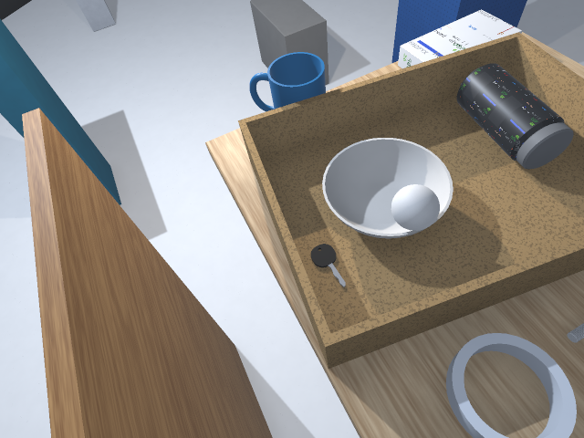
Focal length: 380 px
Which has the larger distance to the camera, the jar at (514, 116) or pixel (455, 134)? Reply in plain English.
Probably pixel (455, 134).
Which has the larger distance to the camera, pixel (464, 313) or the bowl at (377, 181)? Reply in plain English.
Probably the bowl at (377, 181).
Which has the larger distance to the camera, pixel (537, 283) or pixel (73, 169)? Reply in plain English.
Probably pixel (73, 169).
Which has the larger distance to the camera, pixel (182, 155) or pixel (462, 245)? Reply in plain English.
Probably pixel (182, 155).
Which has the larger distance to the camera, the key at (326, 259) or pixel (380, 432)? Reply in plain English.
Probably the key at (326, 259).
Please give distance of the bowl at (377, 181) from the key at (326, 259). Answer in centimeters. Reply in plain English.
Looks like 12.9 centimeters.
